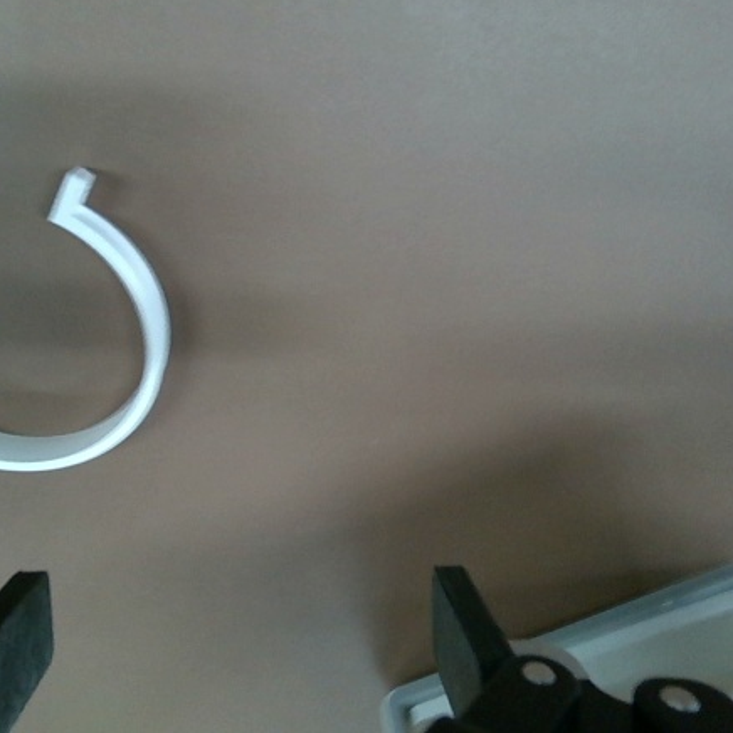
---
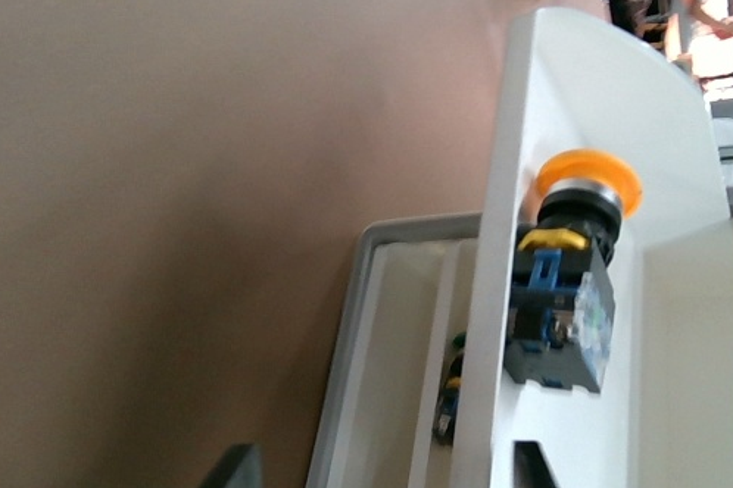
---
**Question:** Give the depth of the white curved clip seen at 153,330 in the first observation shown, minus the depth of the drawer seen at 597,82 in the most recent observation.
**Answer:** 59mm

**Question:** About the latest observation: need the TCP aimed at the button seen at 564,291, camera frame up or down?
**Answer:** up

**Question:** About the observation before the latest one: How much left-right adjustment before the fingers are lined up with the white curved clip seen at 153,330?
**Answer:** 61mm to the left

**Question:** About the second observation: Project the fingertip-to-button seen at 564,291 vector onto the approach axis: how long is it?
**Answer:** about 40mm

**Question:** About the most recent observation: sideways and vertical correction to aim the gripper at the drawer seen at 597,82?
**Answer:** 98mm to the right / 136mm up

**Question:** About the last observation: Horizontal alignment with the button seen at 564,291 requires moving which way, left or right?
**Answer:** right

